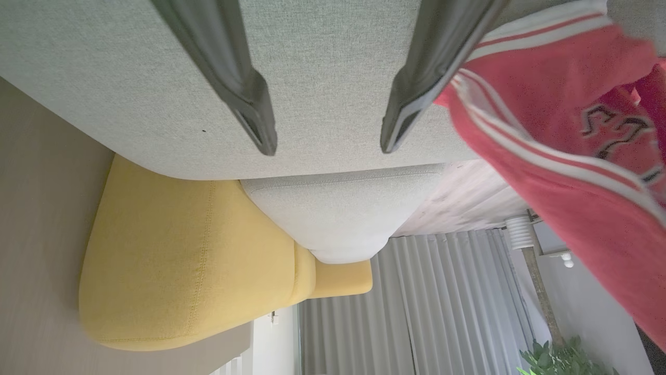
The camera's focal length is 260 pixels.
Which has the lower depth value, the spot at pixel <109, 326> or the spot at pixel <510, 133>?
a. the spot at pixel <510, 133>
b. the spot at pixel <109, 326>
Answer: a
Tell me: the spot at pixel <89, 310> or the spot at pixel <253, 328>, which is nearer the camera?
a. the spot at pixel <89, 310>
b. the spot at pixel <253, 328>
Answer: a
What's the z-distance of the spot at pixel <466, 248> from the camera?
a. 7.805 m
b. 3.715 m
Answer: b
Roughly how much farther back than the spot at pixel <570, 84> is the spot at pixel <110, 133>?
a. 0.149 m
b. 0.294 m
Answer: a
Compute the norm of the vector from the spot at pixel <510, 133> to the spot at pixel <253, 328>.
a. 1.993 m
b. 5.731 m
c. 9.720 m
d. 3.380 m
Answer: a
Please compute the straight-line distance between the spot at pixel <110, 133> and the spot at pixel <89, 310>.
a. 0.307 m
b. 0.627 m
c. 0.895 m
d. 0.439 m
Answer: d
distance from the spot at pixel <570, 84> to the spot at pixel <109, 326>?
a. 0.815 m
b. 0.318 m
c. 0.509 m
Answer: a
